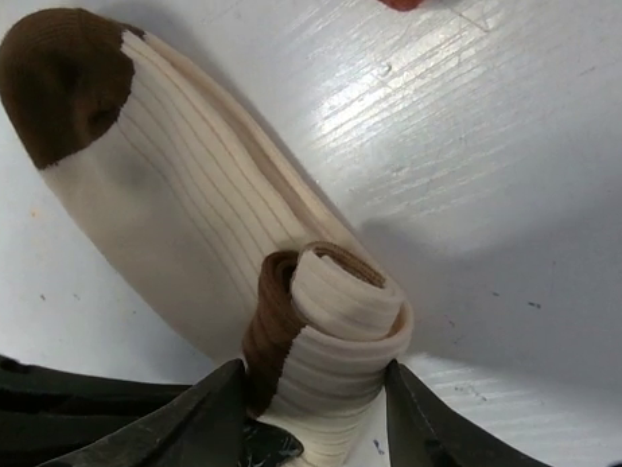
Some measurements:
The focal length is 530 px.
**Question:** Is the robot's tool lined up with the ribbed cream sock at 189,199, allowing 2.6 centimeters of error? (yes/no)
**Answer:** no

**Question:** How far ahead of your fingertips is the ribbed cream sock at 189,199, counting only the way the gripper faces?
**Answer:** It's 4.8 centimeters.

